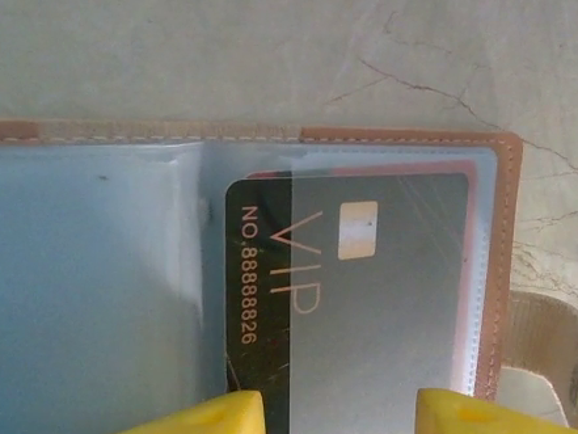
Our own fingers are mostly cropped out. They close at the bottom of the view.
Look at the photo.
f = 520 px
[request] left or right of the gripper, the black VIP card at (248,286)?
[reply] left
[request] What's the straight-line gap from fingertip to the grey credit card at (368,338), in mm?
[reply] roughly 18 mm
